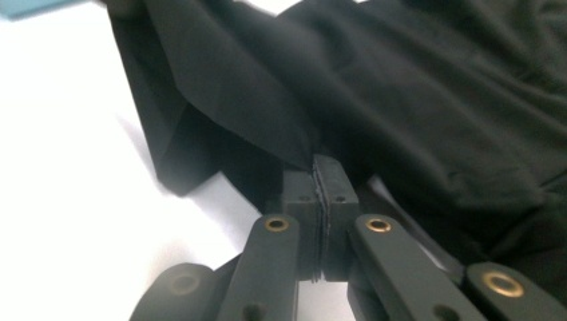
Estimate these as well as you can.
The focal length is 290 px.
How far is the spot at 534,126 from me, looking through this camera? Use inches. approximately 6.1 inches
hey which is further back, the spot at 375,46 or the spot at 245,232 the spot at 375,46
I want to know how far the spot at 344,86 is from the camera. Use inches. approximately 4.4 inches
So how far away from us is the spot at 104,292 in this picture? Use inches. approximately 4.6 inches
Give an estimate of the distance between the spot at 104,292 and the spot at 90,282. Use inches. approximately 0.3 inches
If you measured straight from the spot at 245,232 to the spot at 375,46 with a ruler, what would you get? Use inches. approximately 4.6 inches
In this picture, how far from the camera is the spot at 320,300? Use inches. approximately 4.5 inches
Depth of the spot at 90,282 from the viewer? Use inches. approximately 4.6 inches
